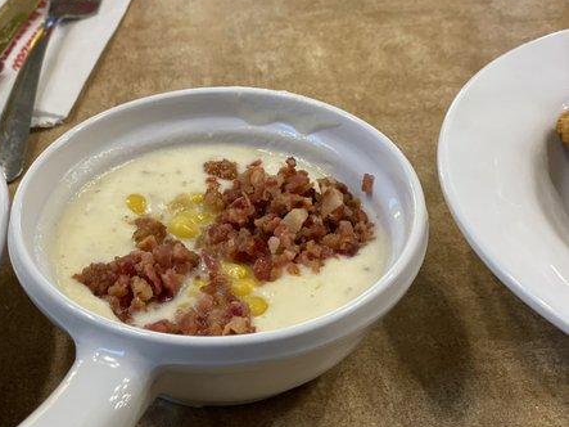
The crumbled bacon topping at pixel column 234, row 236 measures 2.0 inches across.
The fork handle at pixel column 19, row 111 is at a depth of 17.8 inches.
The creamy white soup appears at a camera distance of 14.3 inches.
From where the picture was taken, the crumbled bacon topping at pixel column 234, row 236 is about 13.2 inches away.
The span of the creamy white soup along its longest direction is 3.8 inches.
